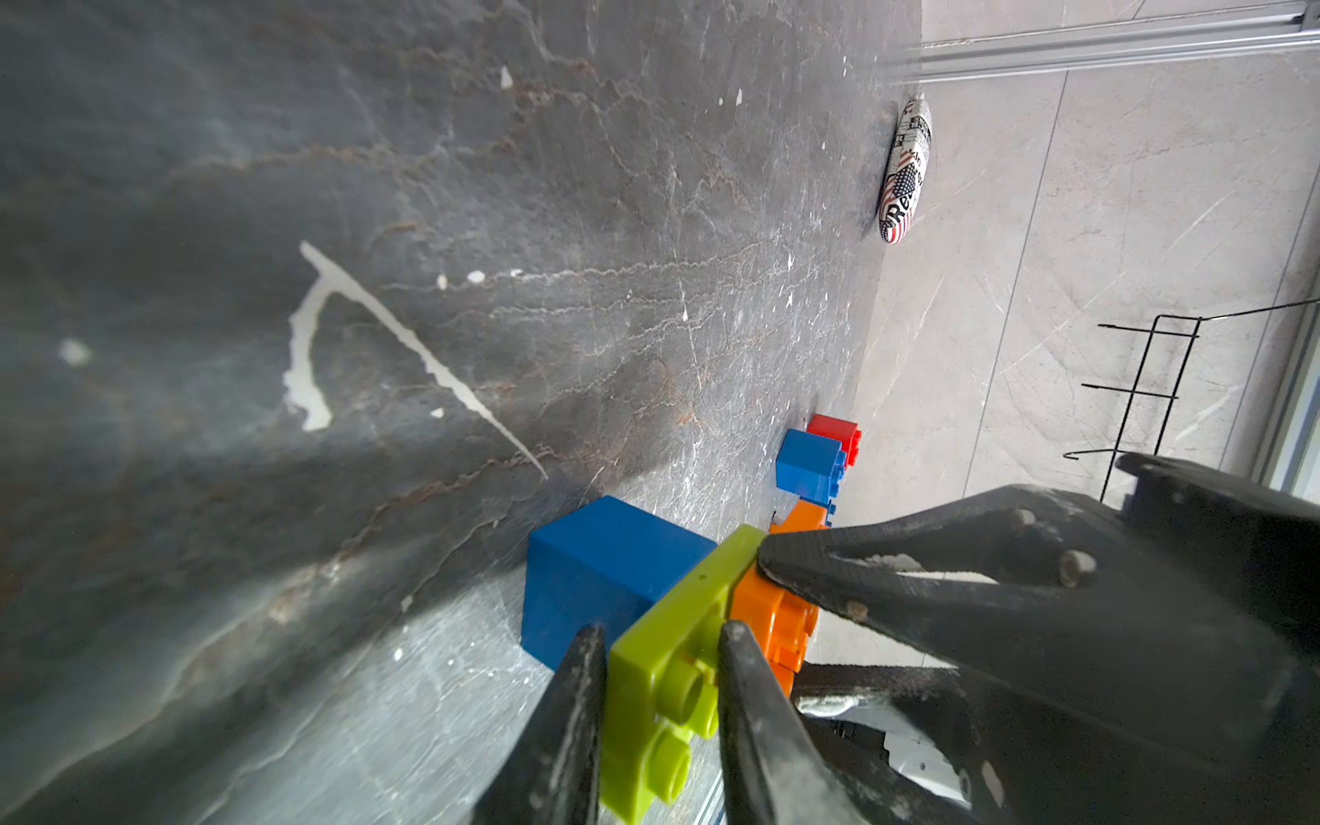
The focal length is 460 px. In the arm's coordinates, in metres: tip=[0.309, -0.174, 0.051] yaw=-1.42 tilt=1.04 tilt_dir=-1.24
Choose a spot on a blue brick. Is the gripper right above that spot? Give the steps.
Blue brick: at (607, 559)
Where the gripper would land: (560, 604)
Offset right in the picture ~ 0.009 m
Offset up in the picture ~ 0.008 m
Picture right, in the arm's axes = (cos(yaw), sin(yaw)) = (cos(-1.42), sin(-1.42)) = (0.150, -0.989)
Picture up, in the arm's axes = (-sin(yaw), cos(yaw)) = (0.989, 0.150)
Move = offset right * picture right + offset up * picture up = 0.009 * (0.150, -0.989) + 0.008 * (0.989, 0.150) = (0.009, -0.008) m
Goal = tip + move = (0.309, -0.174) + (0.009, -0.008) = (0.318, -0.182) m
Distance to move = sqrt(0.009**2 + (-0.008)**2) = 0.012 m
Lined up (within 0.02 m)? 0.012 < 0.02, so yes
